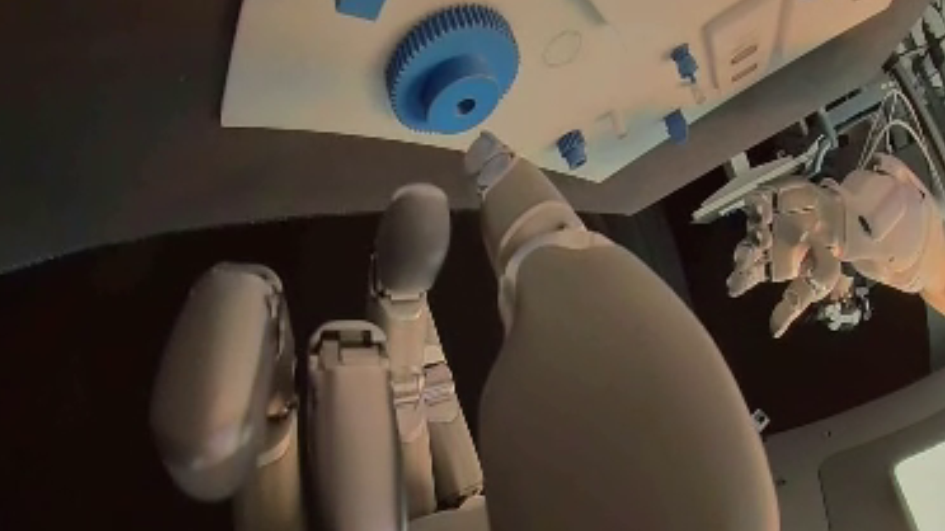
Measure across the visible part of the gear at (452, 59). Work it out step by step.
Physical size ≈ 4.5 cm
Edge pixels: (452, 6), (452, 133)
Apparent size = 133 − 6 = 127 px
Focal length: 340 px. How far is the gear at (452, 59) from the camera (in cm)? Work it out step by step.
Depth = focal length × physical size / apparent size = 340 × 4.5 / 127 = 12.0 cm
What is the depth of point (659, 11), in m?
0.14
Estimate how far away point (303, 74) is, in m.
0.12
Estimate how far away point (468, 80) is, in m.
0.12
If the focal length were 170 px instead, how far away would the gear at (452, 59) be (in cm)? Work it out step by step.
Depth = focal length × physical size / apparent size = 170 × 4.5 / 127 = 6.0 cm
